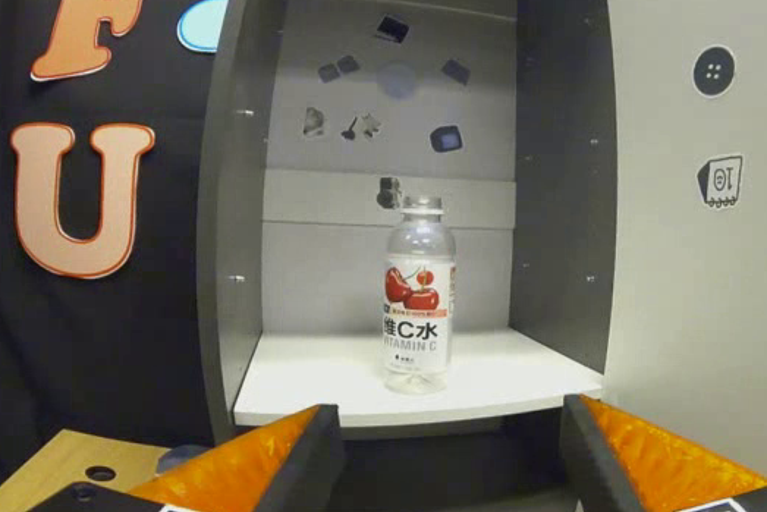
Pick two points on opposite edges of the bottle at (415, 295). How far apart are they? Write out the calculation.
Real size ≈ 6.4 cm
Opposite edges: (382, 295), (453, 295)
Size in the image = 453 − 382 = 71 px
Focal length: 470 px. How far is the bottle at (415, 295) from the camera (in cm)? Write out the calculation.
Depth = focal length × real size ÷ size in the image = 470 × 6.4 ÷ 71 = 42.4 cm
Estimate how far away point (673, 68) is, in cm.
35.1
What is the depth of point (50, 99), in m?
0.678
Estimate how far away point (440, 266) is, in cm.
41.2
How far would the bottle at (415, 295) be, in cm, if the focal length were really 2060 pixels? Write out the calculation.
Depth = focal length × real size ÷ size in the image = 2060 × 6.4 ÷ 71 = 185.7 cm
